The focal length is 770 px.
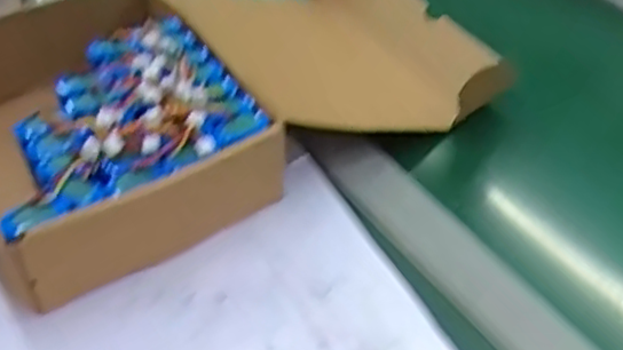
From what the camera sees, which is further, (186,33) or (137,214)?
(186,33)

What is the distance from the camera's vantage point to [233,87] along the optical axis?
1.604 feet

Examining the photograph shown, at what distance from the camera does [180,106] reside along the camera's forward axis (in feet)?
1.505

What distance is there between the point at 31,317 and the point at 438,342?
0.745ft

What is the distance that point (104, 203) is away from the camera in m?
0.422

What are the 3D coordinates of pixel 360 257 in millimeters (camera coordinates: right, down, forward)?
(31, 52, 490)

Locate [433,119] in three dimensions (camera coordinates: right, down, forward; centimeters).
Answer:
(9.0, -4.1, 56.8)

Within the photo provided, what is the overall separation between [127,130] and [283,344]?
0.499ft

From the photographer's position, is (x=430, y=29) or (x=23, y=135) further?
(x=430, y=29)

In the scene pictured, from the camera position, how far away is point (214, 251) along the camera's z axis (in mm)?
488

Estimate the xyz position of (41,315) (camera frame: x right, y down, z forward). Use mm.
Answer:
(-152, 79, 443)

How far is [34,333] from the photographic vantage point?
42.6 centimetres

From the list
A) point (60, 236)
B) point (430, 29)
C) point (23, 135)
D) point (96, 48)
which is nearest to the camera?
point (60, 236)

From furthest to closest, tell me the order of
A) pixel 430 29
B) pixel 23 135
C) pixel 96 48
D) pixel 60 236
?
1. pixel 430 29
2. pixel 96 48
3. pixel 23 135
4. pixel 60 236

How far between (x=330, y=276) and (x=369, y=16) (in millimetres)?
263

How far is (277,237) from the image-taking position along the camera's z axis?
499 mm

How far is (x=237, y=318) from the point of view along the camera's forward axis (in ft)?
1.477

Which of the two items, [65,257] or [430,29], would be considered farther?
[430,29]

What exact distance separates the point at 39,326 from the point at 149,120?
0.422ft

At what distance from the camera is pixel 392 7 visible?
65.3cm

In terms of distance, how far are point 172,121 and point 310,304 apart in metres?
0.134

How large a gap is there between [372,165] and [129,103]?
0.579 feet

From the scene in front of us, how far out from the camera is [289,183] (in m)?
0.523
